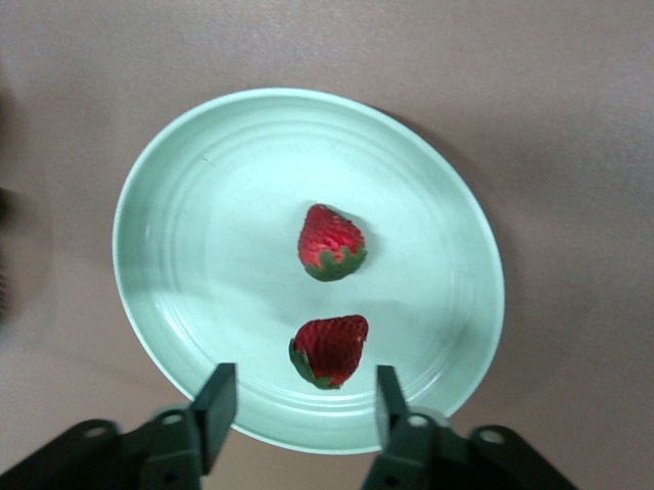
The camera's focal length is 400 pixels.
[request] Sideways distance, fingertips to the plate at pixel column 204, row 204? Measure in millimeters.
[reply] 56 millimeters left or so.
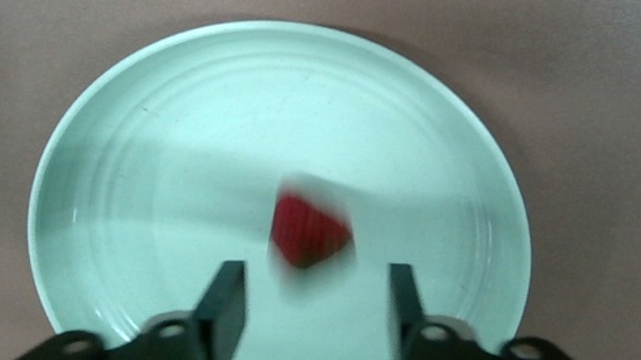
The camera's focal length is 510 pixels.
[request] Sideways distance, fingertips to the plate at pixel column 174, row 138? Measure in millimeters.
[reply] 61 millimeters left or so.
